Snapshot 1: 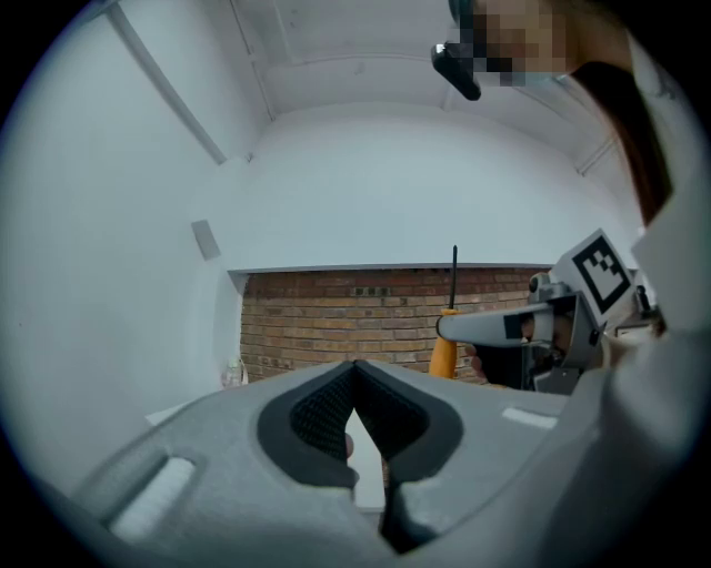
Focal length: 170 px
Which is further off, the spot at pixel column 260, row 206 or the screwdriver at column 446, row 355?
spot at pixel column 260, row 206

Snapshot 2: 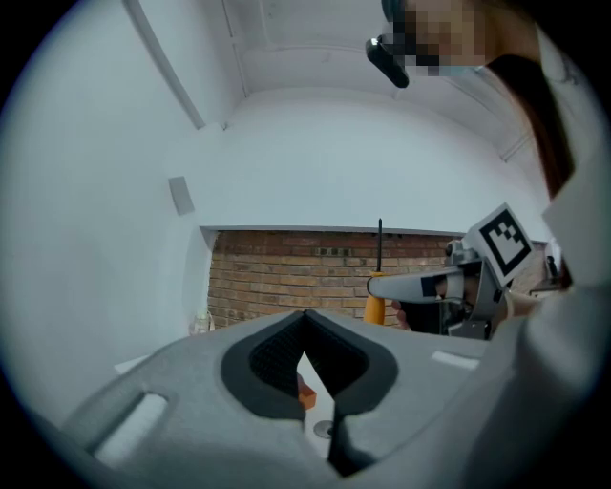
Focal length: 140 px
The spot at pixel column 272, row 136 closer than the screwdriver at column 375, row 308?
no

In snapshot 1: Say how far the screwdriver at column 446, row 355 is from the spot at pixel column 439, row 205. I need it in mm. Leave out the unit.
921

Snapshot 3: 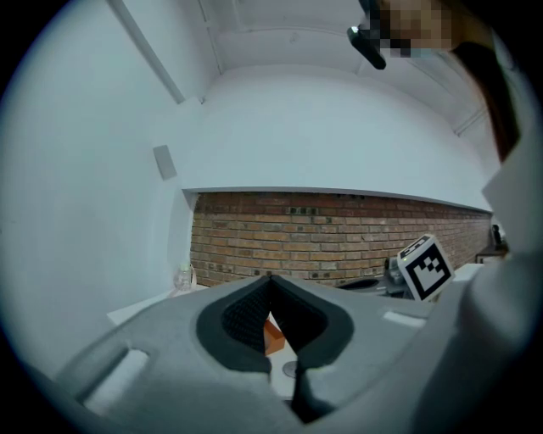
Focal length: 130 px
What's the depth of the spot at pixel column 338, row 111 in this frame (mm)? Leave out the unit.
785

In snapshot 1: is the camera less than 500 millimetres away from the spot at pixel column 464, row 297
no

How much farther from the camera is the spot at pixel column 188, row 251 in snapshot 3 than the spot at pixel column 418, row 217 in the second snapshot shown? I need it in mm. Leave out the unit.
117

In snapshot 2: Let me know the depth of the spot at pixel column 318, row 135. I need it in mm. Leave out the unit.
899

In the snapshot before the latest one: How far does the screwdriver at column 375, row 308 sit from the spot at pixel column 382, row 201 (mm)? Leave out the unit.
754

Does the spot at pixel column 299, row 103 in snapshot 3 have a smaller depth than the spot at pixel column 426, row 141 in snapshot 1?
yes

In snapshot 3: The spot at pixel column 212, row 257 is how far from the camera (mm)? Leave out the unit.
823

